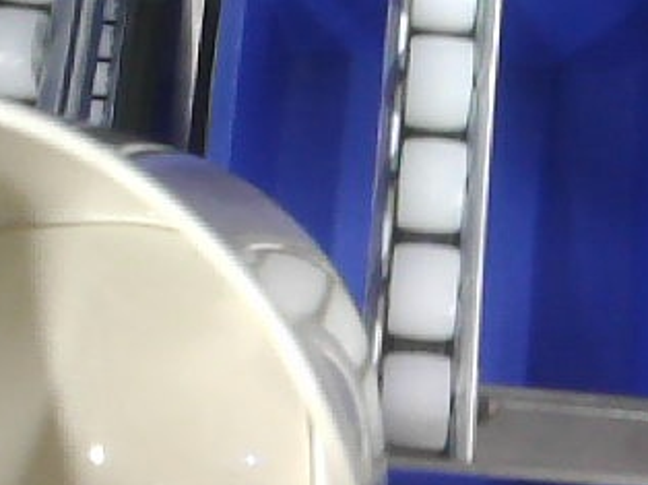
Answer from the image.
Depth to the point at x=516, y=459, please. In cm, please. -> That's 32.1 centimetres.
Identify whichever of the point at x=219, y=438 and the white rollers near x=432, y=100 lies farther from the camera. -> The white rollers near x=432, y=100 lies farther out.
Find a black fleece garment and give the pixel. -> I can't tell, because I don't see any black fleece garment.
